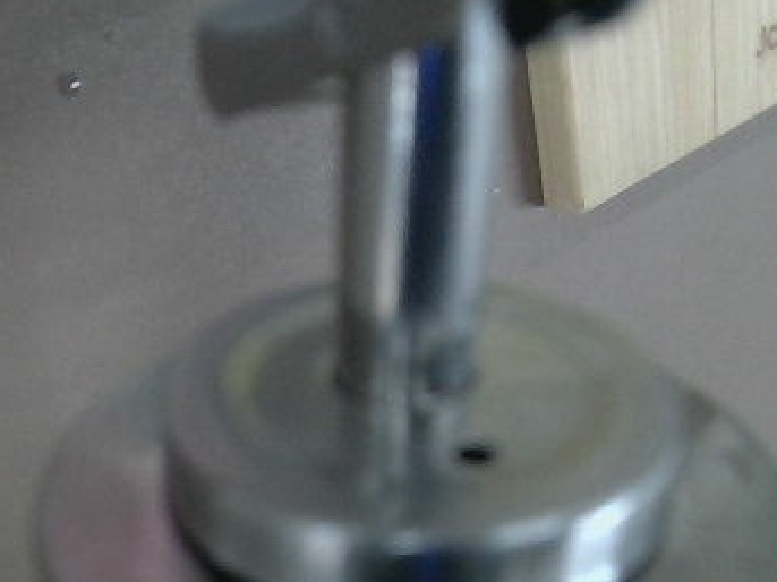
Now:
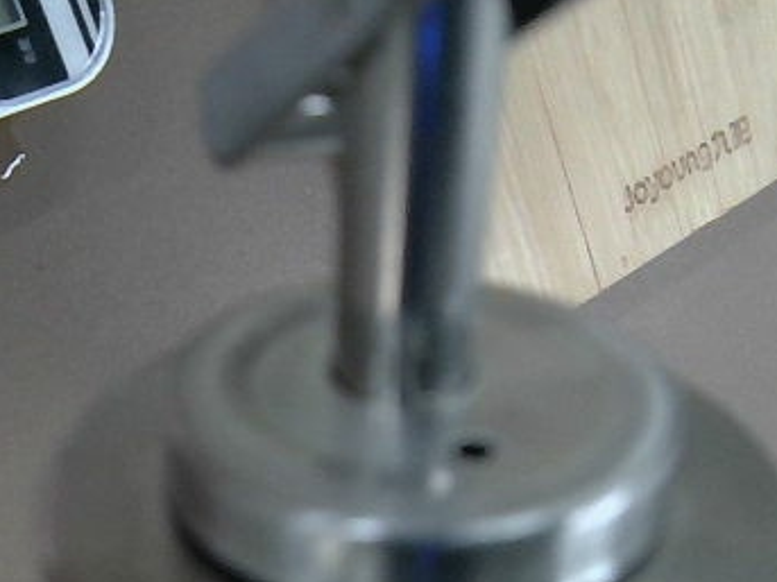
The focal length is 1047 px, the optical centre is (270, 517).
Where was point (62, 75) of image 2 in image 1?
out of view
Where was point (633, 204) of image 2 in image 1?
[764, 49]
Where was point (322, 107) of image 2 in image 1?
moved
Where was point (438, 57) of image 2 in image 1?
moved
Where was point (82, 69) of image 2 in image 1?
out of view
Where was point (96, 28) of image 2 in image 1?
out of view
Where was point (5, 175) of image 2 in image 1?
out of view
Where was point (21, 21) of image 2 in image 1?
out of view
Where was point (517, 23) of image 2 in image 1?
moved
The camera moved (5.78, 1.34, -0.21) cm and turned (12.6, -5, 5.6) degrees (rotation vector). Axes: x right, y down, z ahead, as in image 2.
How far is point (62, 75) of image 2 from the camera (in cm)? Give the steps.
Same point in image 1: out of view, so can't triangulate
Depth by eye ≈ 25.8 cm
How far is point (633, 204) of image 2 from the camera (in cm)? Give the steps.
Same point in image 1: (764, 49)
Lens distortion: small
With the camera's turn undone = (764, 49) rotated by (-12.6, 5, -5.6) degrees = (802, 243)
Disparity in x = 802 - 633 = 169 px
Pixels from centre = 802 - 270 = 532 px
Depth = (focal length · move right - pixels from centre · move ahead) / disparity = (1047 · 5.78 - 532 · (-0.21)) / 169 = (6051.66 - (-111.72)) / 169 = 6163.38 / 169 = 36.5 cm
